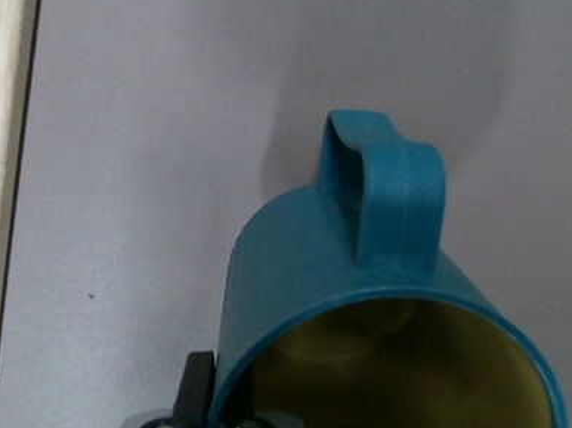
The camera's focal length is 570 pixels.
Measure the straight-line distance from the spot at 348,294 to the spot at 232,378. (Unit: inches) 1.2
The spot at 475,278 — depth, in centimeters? 27.6
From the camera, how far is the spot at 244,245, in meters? 0.179
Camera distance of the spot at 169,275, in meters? 0.266
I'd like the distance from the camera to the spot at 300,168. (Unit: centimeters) 25.2
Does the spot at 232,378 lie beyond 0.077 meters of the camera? yes
